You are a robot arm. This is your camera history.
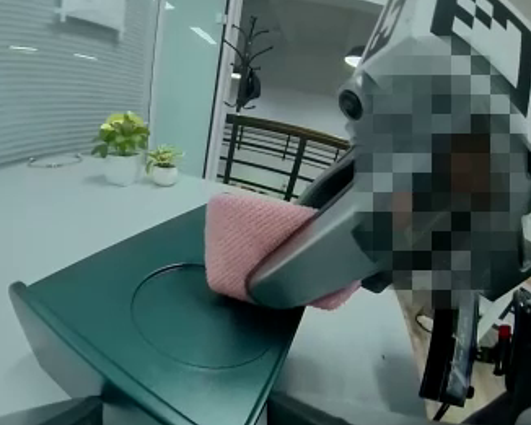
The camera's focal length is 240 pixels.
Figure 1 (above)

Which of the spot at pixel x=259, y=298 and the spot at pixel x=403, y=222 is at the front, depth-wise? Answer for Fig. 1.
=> The spot at pixel x=403, y=222
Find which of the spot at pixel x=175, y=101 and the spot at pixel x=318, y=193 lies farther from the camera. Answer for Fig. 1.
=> The spot at pixel x=175, y=101
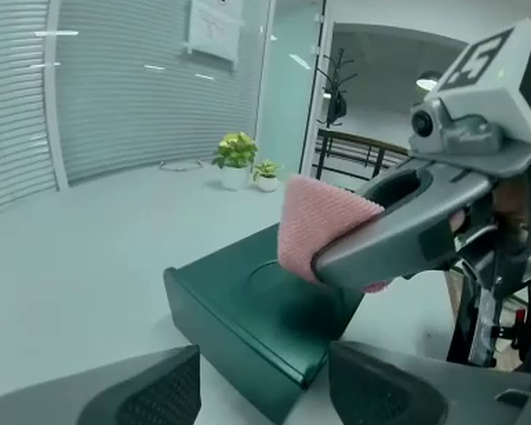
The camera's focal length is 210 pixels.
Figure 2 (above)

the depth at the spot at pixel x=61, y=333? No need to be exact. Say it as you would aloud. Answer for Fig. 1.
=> Seven centimetres
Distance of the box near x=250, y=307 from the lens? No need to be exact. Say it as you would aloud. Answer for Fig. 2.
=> Fourteen centimetres
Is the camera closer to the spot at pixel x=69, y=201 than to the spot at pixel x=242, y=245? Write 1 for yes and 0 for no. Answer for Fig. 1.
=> 0
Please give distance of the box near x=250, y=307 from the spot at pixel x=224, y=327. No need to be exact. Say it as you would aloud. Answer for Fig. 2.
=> Three centimetres
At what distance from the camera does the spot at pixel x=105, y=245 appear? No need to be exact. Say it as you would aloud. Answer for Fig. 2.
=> Twenty-nine centimetres
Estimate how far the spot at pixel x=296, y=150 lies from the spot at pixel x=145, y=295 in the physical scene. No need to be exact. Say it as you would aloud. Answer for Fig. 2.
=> Two hundred two centimetres
